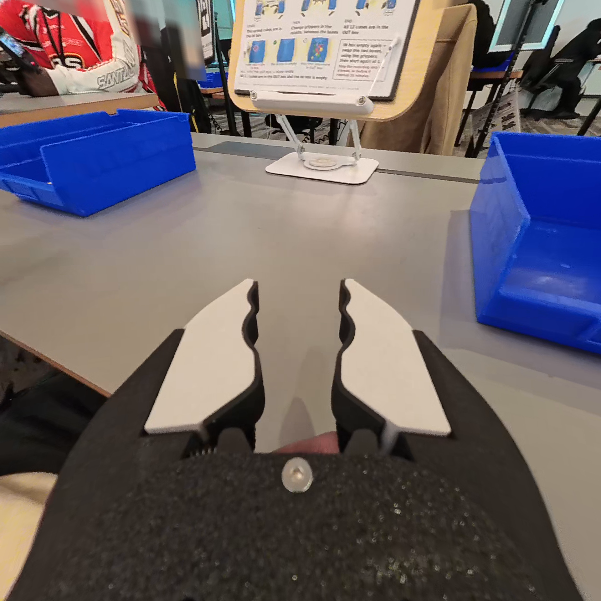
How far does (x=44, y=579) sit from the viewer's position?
4.0 centimetres

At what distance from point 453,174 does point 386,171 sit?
13.4 cm

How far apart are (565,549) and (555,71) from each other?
641.3cm

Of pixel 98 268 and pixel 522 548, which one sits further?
pixel 98 268

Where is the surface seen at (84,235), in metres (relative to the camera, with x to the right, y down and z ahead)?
(-0.313, -0.094, 0.366)

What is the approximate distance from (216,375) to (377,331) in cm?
5.6

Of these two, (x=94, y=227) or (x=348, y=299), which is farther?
(x=94, y=227)

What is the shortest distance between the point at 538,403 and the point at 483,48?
1921 mm

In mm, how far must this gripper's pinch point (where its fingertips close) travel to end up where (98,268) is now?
298

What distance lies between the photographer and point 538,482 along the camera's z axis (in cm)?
14.7

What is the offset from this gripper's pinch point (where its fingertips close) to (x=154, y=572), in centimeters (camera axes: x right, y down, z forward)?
(-2.2, 5.1, -10.5)

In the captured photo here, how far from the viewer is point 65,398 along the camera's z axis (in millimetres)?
316

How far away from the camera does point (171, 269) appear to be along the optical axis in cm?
30.3

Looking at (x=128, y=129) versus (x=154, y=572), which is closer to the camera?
(x=154, y=572)

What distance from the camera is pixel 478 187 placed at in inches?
14.13

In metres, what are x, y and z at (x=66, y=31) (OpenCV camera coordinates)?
(-0.890, -1.025, 0.959)

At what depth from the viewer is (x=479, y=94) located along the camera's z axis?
11.960ft

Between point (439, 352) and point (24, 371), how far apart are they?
4.391ft

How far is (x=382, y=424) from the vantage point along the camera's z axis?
0.207ft

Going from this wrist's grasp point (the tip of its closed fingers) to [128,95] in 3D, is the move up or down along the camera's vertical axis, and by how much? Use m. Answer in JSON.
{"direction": "up", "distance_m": 0.632}

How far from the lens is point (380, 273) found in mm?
290

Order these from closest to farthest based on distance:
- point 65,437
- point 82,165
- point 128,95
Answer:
1. point 65,437
2. point 82,165
3. point 128,95

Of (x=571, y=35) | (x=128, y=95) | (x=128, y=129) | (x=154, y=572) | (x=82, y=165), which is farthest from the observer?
(x=571, y=35)

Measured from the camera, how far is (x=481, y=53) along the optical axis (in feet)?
4.34

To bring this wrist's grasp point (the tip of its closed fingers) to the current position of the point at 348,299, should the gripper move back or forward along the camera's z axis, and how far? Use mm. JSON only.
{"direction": "back", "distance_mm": 35}

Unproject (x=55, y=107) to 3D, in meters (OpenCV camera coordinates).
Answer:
(-0.610, -0.480, 0.629)
